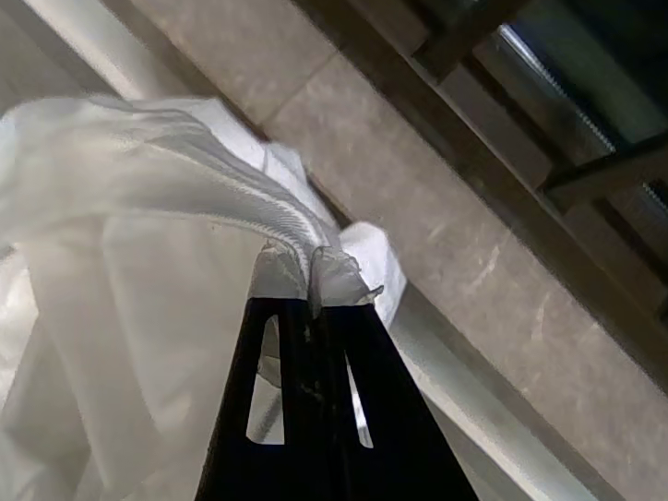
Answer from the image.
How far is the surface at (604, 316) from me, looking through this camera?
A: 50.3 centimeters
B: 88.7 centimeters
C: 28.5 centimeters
A
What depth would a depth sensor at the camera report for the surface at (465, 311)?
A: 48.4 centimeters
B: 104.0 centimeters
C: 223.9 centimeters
A
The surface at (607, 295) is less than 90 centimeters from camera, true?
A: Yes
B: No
A
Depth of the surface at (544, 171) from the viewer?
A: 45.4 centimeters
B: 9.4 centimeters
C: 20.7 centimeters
A
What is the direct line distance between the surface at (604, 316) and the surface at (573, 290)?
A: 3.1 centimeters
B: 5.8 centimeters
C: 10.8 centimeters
A
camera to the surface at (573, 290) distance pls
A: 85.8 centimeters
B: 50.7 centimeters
B
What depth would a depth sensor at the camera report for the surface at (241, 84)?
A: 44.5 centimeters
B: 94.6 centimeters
A
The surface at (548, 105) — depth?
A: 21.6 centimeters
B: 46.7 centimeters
B
